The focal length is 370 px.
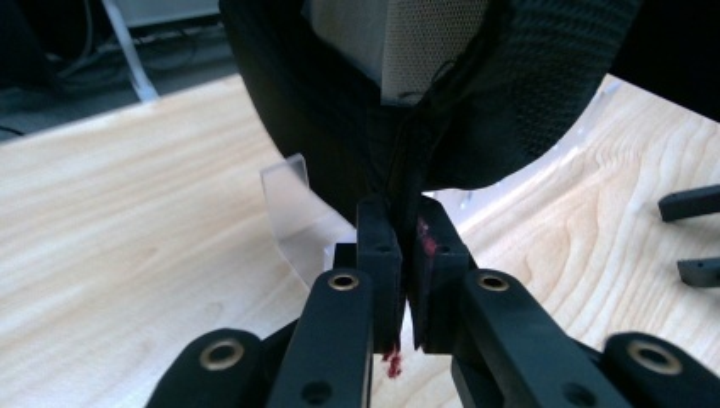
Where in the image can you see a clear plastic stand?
(292, 211)

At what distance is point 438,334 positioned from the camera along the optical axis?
0.088m
